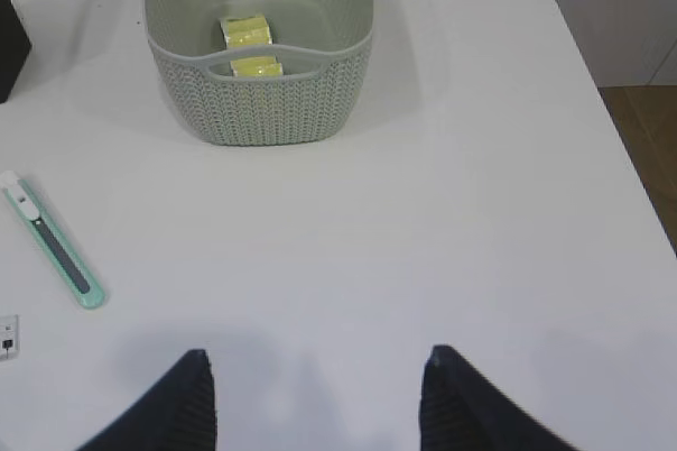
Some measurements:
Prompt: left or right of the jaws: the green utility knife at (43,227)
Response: left

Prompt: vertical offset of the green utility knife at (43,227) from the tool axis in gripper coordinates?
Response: down: 6.5 centimeters

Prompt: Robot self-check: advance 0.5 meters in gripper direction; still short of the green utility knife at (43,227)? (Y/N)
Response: N

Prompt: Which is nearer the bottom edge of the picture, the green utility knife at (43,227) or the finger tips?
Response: the finger tips

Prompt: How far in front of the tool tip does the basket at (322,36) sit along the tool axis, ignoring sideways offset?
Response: about 42.7 centimeters

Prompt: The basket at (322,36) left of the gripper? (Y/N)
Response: N

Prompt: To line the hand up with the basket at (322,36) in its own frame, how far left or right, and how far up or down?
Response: right: 1.5 centimeters, up: 4.1 centimeters

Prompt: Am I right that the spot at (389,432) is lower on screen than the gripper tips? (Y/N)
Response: Y

